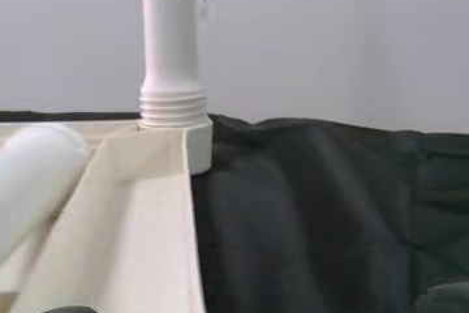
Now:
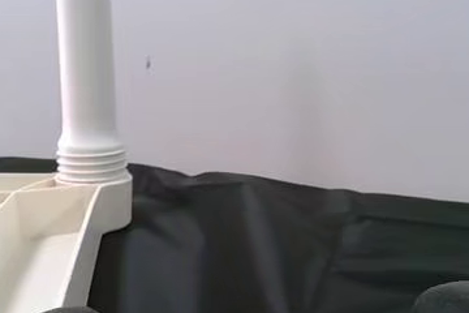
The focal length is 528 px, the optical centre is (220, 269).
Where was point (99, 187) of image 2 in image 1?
[185, 130]
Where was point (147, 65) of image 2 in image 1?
[204, 15]
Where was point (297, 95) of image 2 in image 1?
[358, 37]
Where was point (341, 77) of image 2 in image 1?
[404, 16]
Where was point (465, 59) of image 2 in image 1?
out of view
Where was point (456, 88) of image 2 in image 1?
out of view
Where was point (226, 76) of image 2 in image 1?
[284, 22]
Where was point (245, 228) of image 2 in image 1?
[323, 166]
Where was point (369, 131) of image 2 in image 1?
[432, 69]
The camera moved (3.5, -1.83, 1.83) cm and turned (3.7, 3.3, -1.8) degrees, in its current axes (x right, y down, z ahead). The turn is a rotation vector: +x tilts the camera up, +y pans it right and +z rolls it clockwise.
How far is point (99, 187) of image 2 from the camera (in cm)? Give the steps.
In image 1: (185, 130)
Lens distortion: small
Without the rotation = (185, 130) rotated by (-3.7, -3.3, 1.8) degrees = (159, 164)
Shift in x = 159 - 99 = 60 px
Pixels from centre = 159 - 220 = -61 px
Depth = (focal length * move right - pixels from centre * move ahead) / shift = (528 * 3.5 - (-61) * 1.83) / 60 = (1848 - (-111.63)) / 60 = 1959.63 / 60 = 32.7 cm
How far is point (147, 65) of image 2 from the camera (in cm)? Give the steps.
In image 1: (204, 15)
Lens distortion: small
Without the rotation = (204, 15) rotated by (-3.7, -3.3, 1.8) degrees = (182, 54)
Shift in x = 182 - 147 = 35 px
Pixels from centre = 182 - 220 = -38 px
Depth = (focal length * move right - pixels from centre * move ahead) / shift = (528 * 3.5 - (-38) * 1.83) / 35 = (1848 - (-69.54)) / 35 = 1917.54 / 35 = 54.8 cm
